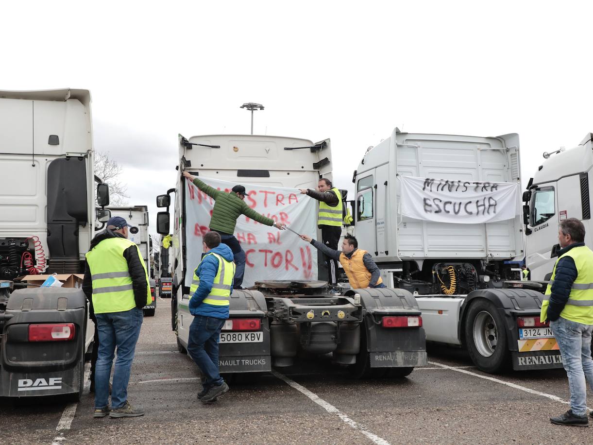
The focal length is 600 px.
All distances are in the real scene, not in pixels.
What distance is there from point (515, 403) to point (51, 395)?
428 centimetres

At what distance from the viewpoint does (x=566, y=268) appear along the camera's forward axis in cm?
533

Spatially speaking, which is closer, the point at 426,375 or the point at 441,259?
the point at 426,375

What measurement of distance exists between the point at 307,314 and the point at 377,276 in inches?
86.6

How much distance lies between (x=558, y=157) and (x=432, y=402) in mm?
5611

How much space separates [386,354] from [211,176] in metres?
3.86

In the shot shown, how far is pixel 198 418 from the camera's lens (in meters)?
5.35

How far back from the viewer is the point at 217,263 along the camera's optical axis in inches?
236

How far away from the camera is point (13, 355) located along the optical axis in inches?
199

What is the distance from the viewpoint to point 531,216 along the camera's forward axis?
10228 mm

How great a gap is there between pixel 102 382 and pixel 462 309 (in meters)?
4.66

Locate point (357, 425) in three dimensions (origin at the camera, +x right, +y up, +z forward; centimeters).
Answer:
(51, -170, 506)

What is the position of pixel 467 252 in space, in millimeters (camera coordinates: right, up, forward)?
(2889, -505, 10200)

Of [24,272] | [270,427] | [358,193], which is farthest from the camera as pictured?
[358,193]

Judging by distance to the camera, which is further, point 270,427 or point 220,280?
point 220,280

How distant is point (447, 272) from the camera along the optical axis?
10139mm

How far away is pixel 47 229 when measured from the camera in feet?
23.6

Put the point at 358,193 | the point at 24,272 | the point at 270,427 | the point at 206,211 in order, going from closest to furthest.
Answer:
the point at 270,427 → the point at 24,272 → the point at 206,211 → the point at 358,193

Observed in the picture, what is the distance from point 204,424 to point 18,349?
5.52ft

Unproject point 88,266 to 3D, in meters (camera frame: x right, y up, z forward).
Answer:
(-1.96, -0.42, 5.70)

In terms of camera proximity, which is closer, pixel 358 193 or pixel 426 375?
pixel 426 375

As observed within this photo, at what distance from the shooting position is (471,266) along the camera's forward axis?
1025 cm

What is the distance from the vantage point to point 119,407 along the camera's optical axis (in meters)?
5.42
